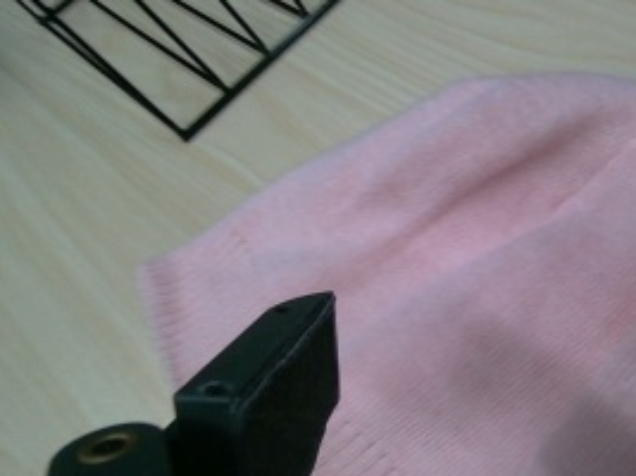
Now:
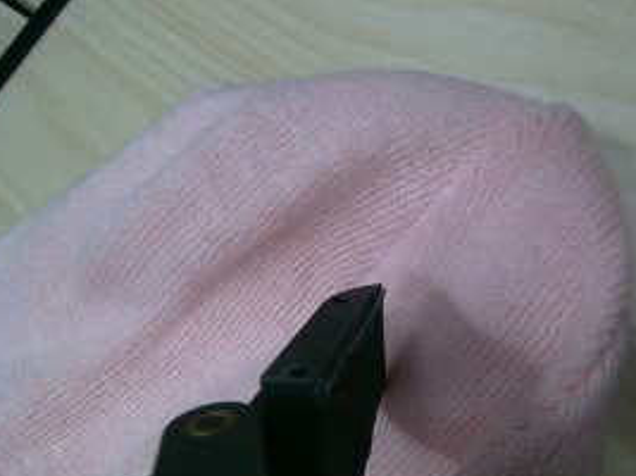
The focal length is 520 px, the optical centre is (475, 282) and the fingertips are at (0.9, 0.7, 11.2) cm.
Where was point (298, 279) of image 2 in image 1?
[520, 200]
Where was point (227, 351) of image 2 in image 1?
[457, 250]
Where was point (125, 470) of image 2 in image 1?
[375, 328]
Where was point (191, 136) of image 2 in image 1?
[461, 103]
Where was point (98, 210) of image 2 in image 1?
[389, 146]
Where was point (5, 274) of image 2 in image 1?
[297, 193]
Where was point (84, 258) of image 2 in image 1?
[371, 175]
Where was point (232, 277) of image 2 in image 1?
[472, 196]
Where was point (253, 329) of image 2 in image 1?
[480, 235]
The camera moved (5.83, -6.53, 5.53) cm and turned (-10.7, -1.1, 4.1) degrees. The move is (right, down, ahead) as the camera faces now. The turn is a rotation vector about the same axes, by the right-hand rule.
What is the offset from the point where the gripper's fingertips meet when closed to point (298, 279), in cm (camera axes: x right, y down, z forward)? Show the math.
Match in image 1: (520, 200)
Lens distortion: small
Corrected for the turn = (520, 200) rotated by (10.7, 1.1, -4.1) degrees = (523, 92)
Parallax in x = 523 - 298 = 225 px
Pixels from centre = 523 - 475 = 48 px
Depth = (focal length * move right - pixels from centre * move ahead) / parallax = (520 * 5.83 - 48 * 5.53) / 225 = (3031.6 - 265.44) / 225 = 2766.16 / 225 = 12.3 cm
Right of the camera = (x - centre x) * depth / focal length = (298 - 475) * 12.3 / 520 = -4.2 cm
Down from the camera = (y - centre y) * depth / focal length = (279 - 282) * 12.3 / 520 = -0.1 cm
Offset = (right, down, depth) - fingertips = (-4.2, -0.1, 12.3) - (0.9, 0.7, 11.2) = (-5.1, -0.8, 1.1) cm
Between the fingers? no
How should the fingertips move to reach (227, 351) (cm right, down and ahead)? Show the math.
Match in image 1: (457, 250)
Lens distortion: small
Corrected for the turn = (457, 250) rotated by (10.7, 1.1, -4.1) degrees = (461, 151)
Parallax in x = 461 - 227 = 234 px
Pixels from centre = 461 - 475 = -14 px
Depth = (focal length * move right - pixels from centre * move ahead) / parallax = (520 * 5.83 - (-14) * 5.53) / 234 = (3031.6 - (-77.42)) / 234 = 3109.02 / 234 = 13.3 cm
Right of the camera = (x - centre x) * depth / focal length = (227 - 475) * 13.3 / 520 = -6.3 cm
Down from the camera = (y - centre y) * depth / focal length = (351 - 282) * 13.3 / 520 = 1.8 cm
Offset = (right, down, depth) - fingertips = (-6.3, 1.8, 13.3) - (0.9, 0.7, 11.2) = (-7.2, 1.1, 2.1) cm
Between the fingers? no
